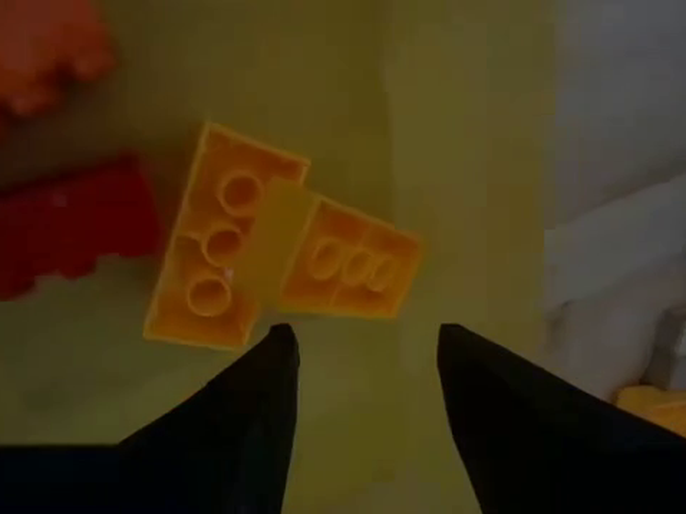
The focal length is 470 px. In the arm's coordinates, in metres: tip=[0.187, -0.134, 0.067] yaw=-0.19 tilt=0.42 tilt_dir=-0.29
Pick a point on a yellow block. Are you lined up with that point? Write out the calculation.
Yellow block: at (327, 263)
Going straight down, the gripper lands at: (319, 289)
Gap right in the image ≈ 0.003 m
Gap up in the image ≈ 0.008 m
Image right, in the arm's axes = (cos(yaw), sin(yaw)) = (cos(-0.19), sin(-0.19)) = (0.982, -0.189)
Image up, in the arm's axes = (-sin(yaw), cos(yaw)) = (0.189, 0.982)
Move = gap right * image right + gap up * image up = 0.003 * (0.982, -0.189) + 0.008 * (0.189, 0.982) = (0.004, 0.007) m
Goal = tip + move = (0.187, -0.134) + (0.004, 0.007) = (0.191, -0.127) m
Distance to move = sqrt(0.004^2 + 0.007^2) = 0.008 m
Lined up (within 0.02 m)? 0.008 < 0.02, so yes
